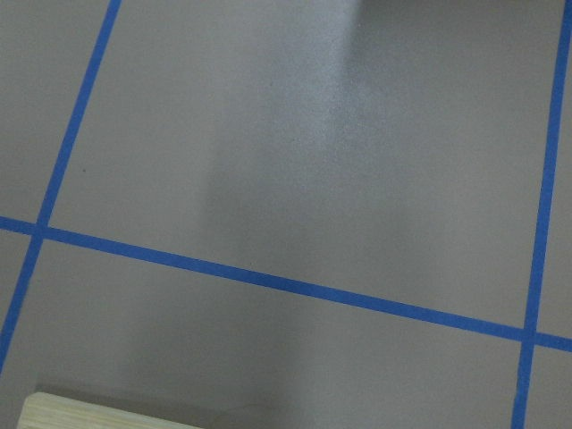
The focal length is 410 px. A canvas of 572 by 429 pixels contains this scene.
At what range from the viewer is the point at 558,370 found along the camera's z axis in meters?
0.32

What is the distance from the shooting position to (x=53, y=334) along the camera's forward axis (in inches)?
12.77

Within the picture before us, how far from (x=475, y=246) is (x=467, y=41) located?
18.3cm

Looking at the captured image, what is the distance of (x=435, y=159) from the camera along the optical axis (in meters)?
0.35

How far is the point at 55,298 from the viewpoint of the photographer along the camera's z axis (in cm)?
32.9

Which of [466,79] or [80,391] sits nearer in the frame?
[80,391]

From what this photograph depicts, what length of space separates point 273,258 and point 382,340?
0.350 ft

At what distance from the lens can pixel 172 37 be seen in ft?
1.21

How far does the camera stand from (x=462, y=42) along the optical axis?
14.45 inches

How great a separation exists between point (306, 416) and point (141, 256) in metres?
0.18

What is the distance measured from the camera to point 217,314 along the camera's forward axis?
32.7 cm

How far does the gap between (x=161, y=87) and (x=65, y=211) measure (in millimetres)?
132

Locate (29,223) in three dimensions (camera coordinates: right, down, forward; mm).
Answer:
(-212, 9, 339)

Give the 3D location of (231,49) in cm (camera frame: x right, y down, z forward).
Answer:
(-5.0, -14.5, 36.6)

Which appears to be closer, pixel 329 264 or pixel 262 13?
pixel 329 264

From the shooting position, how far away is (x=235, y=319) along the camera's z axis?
0.33m

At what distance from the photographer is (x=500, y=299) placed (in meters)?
0.33

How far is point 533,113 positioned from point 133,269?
362 mm

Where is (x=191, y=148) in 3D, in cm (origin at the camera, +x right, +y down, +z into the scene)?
(-8.1, -5.5, 35.0)

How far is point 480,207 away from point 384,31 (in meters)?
0.18
